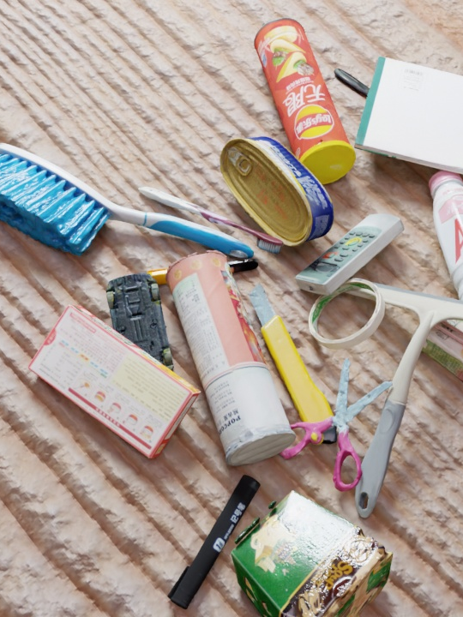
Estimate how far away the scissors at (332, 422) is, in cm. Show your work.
Edges: (391, 382), (334, 486)
True size parallel to the image plane ≈ 11.7 cm
Size in the image = √((391 − 334)² + (486 − 382)²) = 119 px
Focal length ≈ 790 px
Depth = focal length × true size ÷ size in the image = 790 × 11.7 ÷ 119 = 77.7 cm
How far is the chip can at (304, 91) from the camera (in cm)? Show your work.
Edges: (269, 23), (336, 181)
True size parallel to the image plane ≈ 21.2 cm
Size in the image = √((336 − 269)² + (181 − 23)²) = 172 px
Depth = focal length × true size ÷ size in the image = 790 × 21.2 ÷ 172 = 97.4 cm
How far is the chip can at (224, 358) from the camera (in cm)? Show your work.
Edges: (195, 253), (263, 460)
True size parallel to the image plane ≈ 22.0 cm
Size in the image = √((263 − 195)² + (460 − 253)²) = 218 px
Depth = focal length × true size ÷ size in the image = 790 × 22.0 ÷ 218 = 79.7 cm
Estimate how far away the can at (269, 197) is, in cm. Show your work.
Edges: (228, 141), (321, 237)
True size parallel to the image plane ≈ 15.1 cm
Size in the image = √((321 − 228)² + (237 − 141)²) = 134 px
Depth = focal length × true size ÷ size in the image = 790 × 15.1 ÷ 134 = 89.0 cm
